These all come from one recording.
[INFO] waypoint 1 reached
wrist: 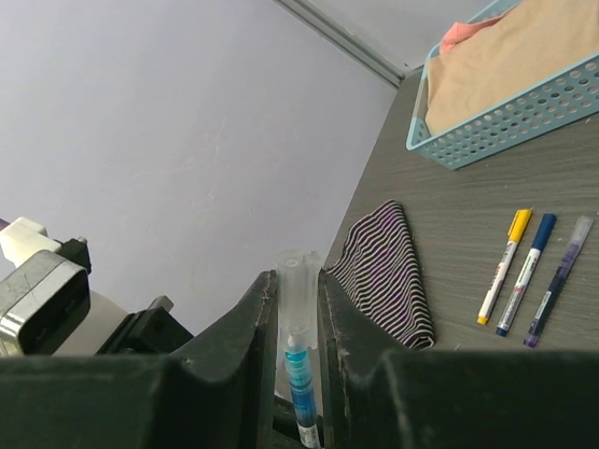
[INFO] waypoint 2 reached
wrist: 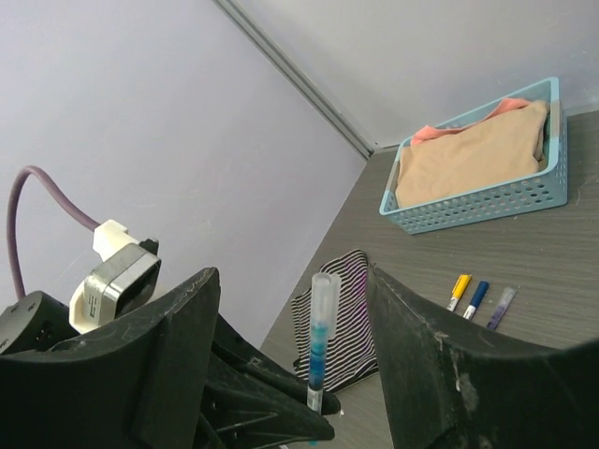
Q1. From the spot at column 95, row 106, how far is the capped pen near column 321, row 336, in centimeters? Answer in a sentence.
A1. distance from the spot at column 95, row 106 to the capped pen near column 321, row 336 is roughly 74.5 cm

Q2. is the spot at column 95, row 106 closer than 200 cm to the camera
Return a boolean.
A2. True

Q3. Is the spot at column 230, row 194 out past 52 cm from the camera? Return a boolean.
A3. True

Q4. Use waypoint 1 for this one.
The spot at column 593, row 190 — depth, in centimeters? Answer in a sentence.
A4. Relative to the camera, the spot at column 593, row 190 sits at a depth of 42.6 cm.

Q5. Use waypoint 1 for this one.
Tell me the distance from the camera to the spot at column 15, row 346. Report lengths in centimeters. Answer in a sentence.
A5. The camera sees the spot at column 15, row 346 at a depth of 17.4 cm.

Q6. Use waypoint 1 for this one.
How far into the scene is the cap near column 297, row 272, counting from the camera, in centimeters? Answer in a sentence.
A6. From the lens, the cap near column 297, row 272 is about 14.2 cm away.

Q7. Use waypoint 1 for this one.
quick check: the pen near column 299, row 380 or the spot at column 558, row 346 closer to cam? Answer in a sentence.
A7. The pen near column 299, row 380 and the spot at column 558, row 346 differ in depth, and the closer of them is the pen near column 299, row 380.

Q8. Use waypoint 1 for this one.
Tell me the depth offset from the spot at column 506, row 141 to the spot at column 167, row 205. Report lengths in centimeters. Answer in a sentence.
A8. The spot at column 167, row 205 is farther from the camera than the spot at column 506, row 141 by 25.9 cm.

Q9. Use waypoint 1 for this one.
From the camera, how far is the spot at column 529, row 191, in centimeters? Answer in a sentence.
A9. The spot at column 529, row 191 appears at a camera distance of 49.7 cm.

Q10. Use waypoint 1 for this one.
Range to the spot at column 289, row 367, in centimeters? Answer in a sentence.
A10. The distance between the lens and the spot at column 289, row 367 is 16.7 cm.

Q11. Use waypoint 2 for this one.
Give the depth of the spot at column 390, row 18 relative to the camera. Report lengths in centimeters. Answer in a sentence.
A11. Seen from the camera, the spot at column 390, row 18 lies at a depth of 67.6 cm.

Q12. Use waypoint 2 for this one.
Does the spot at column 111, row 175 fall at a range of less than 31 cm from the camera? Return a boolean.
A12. False

